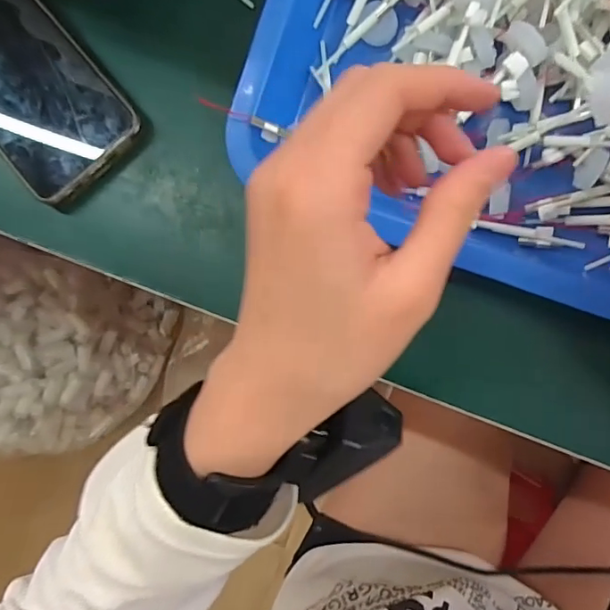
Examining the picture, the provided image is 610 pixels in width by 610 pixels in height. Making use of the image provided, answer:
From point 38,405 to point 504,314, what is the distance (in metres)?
0.810

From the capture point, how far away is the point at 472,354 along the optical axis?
287 millimetres

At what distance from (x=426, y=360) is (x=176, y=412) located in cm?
14.1

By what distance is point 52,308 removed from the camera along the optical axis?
38.41 inches

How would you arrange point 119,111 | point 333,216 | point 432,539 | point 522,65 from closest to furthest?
point 333,216
point 522,65
point 119,111
point 432,539

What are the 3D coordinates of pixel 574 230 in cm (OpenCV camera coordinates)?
(14.1, -3.9, 25.8)

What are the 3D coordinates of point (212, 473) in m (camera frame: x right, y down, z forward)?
(-0.031, 0.060, 0.195)

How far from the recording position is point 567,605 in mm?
393

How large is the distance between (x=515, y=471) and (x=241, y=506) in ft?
2.288

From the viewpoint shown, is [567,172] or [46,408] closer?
[567,172]

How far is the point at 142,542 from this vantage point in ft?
0.718

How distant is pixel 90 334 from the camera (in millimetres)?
935

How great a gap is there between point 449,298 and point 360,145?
156 millimetres

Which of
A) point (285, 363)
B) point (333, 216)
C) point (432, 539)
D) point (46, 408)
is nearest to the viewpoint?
point (333, 216)

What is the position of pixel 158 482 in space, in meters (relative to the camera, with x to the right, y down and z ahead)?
(-0.053, 0.067, 0.210)

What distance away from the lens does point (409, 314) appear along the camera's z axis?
6.42 inches

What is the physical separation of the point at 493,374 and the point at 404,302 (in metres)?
0.151

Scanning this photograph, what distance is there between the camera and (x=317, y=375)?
16.7cm

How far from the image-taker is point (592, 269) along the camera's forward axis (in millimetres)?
250

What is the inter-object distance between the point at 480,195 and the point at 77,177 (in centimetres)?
25.3

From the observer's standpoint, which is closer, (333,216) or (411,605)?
(333,216)

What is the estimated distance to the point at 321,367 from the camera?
0.543 feet

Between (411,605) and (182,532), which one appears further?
(411,605)
